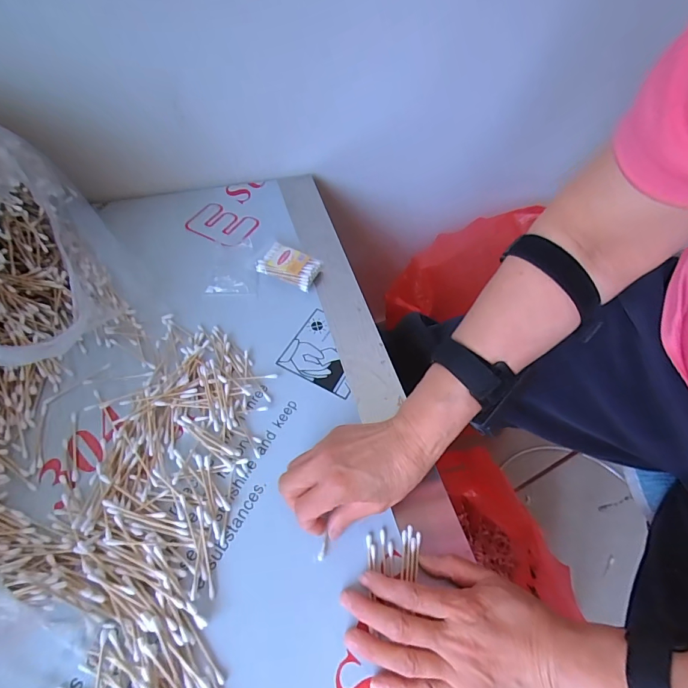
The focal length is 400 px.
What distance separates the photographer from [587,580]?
757mm

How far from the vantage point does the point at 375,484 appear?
0.306 m

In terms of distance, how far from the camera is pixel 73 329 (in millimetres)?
395

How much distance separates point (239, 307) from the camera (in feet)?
1.622

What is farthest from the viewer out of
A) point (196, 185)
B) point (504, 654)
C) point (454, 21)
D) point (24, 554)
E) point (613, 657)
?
point (196, 185)

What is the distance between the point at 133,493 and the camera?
36.2 centimetres

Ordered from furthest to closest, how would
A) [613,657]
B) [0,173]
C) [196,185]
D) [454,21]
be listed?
[196,185] > [454,21] > [0,173] > [613,657]

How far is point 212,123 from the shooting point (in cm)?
50.6

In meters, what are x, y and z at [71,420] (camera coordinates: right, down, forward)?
(-0.271, 0.076, 0.401)

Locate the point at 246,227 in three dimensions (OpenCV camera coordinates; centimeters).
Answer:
(-14.1, -16.9, 58.7)

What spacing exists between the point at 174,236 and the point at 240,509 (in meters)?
0.390

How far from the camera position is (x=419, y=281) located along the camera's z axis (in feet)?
2.340

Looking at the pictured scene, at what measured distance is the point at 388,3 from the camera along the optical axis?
15.76 inches

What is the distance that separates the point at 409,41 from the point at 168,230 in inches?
15.46

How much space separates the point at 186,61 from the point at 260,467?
0.395 m

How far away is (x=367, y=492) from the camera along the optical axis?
0.306 metres

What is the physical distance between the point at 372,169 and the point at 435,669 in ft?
2.189

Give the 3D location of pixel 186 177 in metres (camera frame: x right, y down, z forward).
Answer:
(-0.236, -0.250, 0.605)

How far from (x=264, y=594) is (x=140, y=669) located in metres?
0.095

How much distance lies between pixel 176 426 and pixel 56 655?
0.614 feet

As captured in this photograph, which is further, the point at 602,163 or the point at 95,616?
the point at 95,616

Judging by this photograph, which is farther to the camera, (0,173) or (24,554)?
(0,173)

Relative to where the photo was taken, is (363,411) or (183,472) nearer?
(183,472)
